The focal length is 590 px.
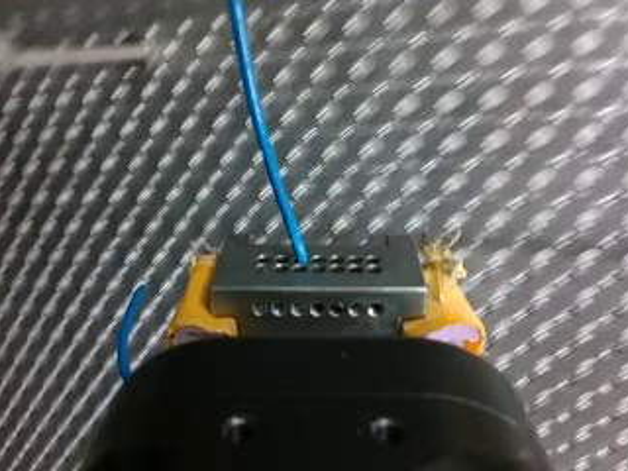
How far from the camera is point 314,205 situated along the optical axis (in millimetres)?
320

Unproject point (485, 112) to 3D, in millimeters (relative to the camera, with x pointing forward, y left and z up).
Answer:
(287, -83, 59)

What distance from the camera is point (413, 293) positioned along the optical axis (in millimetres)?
115

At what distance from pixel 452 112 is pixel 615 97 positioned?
0.073 metres

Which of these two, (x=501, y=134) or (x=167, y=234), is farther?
(x=167, y=234)

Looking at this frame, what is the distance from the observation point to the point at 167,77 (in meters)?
0.329

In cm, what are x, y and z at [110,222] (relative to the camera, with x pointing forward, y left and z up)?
(37.1, 12.7, 0.8)

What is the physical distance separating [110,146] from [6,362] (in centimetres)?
20.6

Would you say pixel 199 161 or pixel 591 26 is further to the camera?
pixel 199 161

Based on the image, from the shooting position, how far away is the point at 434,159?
0.295 metres

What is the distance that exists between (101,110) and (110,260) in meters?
0.094

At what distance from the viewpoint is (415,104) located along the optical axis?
0.290 metres

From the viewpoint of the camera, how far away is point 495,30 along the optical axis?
27.3 centimetres

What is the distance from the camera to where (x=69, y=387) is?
431mm

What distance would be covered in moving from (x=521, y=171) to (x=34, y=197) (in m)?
0.298

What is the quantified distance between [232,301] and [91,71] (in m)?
0.276

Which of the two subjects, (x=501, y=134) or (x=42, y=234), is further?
(x=42, y=234)

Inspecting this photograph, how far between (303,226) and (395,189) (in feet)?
0.186

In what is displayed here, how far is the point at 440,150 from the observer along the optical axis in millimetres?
294

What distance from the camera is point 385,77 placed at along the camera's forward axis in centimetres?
29.0

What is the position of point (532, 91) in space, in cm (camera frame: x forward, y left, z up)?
(28.2, -10.4, 6.8)
